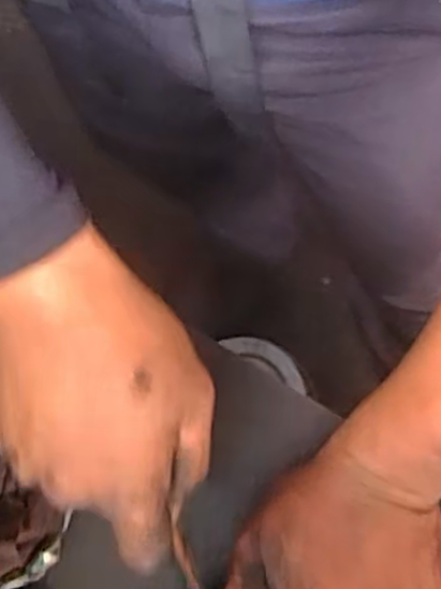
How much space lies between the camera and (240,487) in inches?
17.41

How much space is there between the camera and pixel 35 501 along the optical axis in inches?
16.48

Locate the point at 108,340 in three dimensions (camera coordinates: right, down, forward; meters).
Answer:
(-0.046, 0.019, 0.319)

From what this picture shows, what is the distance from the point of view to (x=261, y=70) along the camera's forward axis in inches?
19.48

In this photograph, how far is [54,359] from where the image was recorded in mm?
317

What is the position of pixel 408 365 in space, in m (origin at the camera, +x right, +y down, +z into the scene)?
(0.091, 0.034, 0.360)

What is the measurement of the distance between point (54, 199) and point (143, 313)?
6.1cm

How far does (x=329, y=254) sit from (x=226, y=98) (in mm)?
800

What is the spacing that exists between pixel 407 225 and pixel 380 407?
29.7 centimetres

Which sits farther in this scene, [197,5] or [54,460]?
[197,5]

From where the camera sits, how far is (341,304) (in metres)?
1.273

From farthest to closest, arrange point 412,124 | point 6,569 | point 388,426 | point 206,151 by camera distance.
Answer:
point 206,151 → point 412,124 → point 6,569 → point 388,426

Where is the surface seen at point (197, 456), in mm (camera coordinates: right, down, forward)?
(-10, 75, 355)

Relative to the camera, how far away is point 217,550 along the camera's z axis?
43.2 cm

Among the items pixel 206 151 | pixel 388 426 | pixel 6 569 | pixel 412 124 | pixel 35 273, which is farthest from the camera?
pixel 206 151

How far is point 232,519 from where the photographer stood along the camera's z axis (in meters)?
0.437

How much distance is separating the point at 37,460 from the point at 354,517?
0.158 m

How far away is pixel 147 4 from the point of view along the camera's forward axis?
453 mm

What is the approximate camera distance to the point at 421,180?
1.840ft

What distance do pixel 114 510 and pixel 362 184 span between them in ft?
1.111

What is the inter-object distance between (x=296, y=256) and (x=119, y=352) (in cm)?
99.7

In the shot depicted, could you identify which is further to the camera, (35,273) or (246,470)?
(246,470)

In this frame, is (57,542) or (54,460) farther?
(57,542)
